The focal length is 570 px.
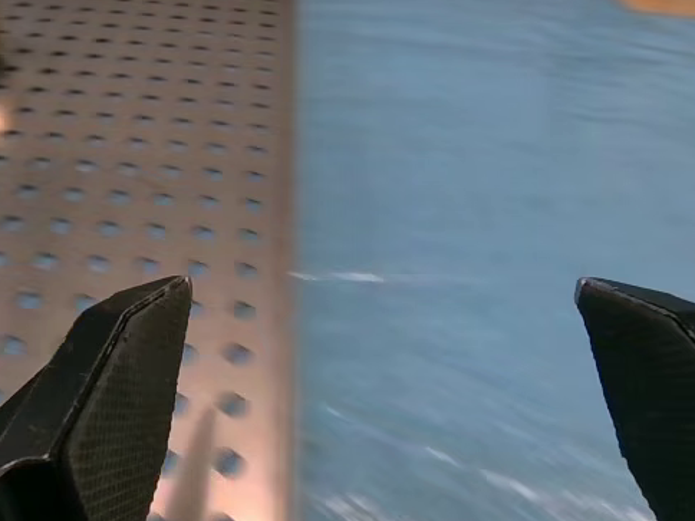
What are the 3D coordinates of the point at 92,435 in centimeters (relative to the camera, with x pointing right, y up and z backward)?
(-2.9, -2.0, -6.2)

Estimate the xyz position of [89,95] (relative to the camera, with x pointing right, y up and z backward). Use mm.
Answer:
(-108, 69, -229)

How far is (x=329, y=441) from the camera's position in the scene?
14.4 cm

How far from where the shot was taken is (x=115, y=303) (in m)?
0.080

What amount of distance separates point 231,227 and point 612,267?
13.1cm

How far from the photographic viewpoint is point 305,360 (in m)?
0.160

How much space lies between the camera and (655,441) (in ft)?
0.270

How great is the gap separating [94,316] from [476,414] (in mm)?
108

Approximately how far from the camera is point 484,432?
5.87 inches

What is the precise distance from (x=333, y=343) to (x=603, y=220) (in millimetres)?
120

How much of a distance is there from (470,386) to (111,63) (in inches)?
8.16

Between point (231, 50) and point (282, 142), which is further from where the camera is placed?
point (231, 50)

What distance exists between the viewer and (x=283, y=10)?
30.0 centimetres

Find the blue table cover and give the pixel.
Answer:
(514, 111)

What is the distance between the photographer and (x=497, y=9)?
348 mm

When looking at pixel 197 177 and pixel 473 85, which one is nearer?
pixel 197 177

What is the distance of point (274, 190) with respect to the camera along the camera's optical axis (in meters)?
0.203

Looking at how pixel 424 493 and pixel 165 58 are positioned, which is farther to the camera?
pixel 165 58
